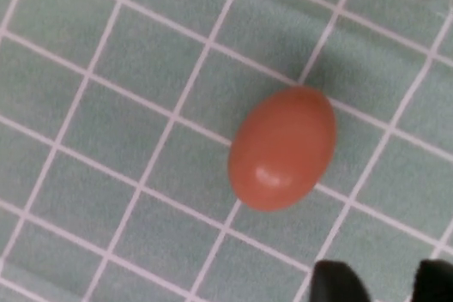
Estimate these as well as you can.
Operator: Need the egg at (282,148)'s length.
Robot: ~5.7 cm
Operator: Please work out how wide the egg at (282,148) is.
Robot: ~4.0 cm
